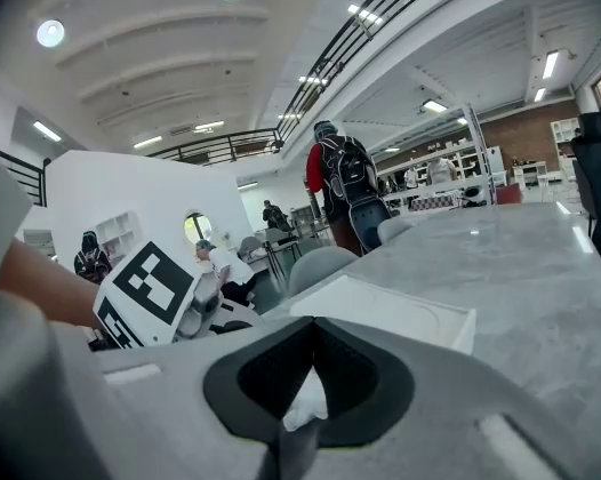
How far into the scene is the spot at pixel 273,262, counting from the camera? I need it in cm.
Around 307.1 centimetres.
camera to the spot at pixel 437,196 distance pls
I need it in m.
Around 2.442 metres.
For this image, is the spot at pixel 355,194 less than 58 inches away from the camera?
Yes.
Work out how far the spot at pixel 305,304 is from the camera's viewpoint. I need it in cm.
Around 30.5 centimetres.
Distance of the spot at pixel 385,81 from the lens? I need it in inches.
Around 67.8 inches.
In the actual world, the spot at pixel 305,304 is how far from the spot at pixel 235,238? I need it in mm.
Around 3017 millimetres.
